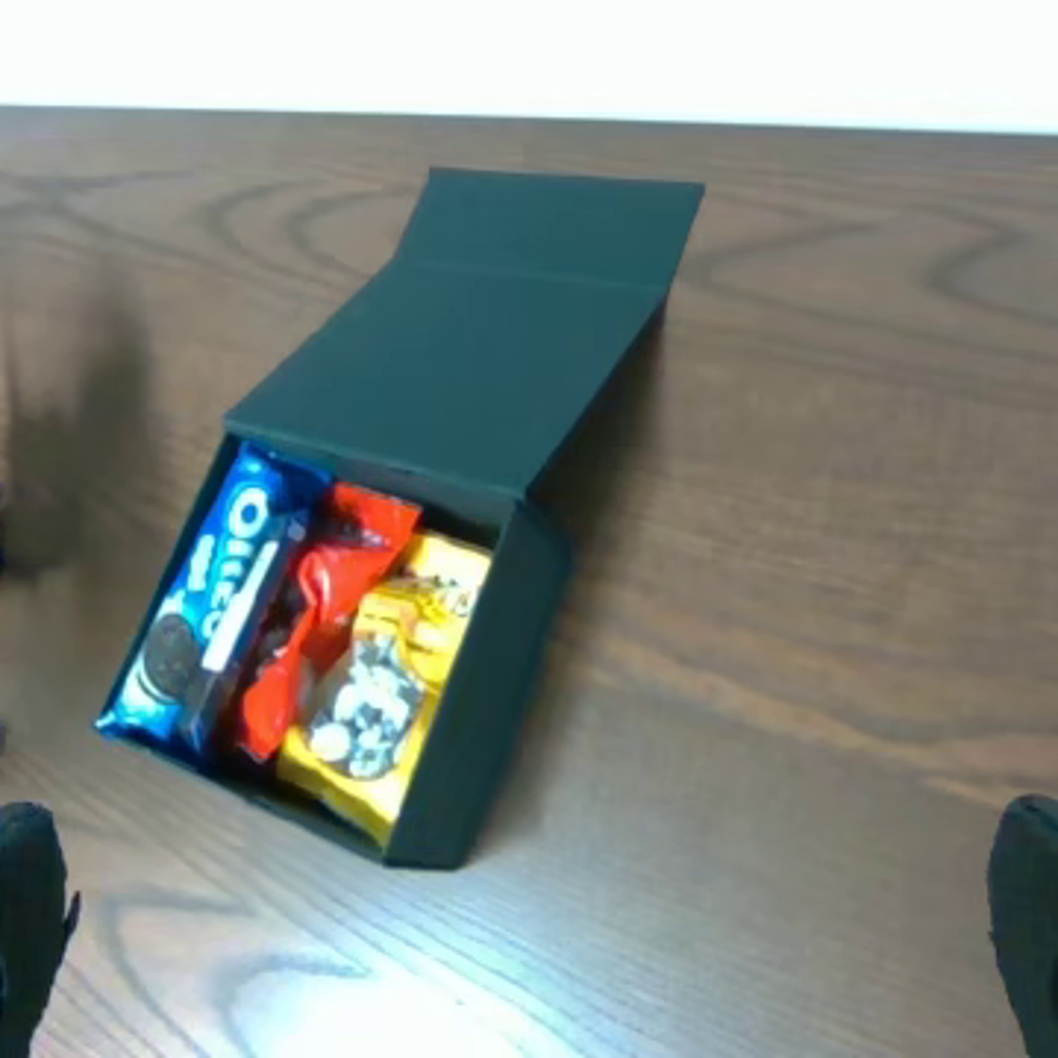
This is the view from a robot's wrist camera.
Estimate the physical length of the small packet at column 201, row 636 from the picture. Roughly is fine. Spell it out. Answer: one hundred sixty-four millimetres
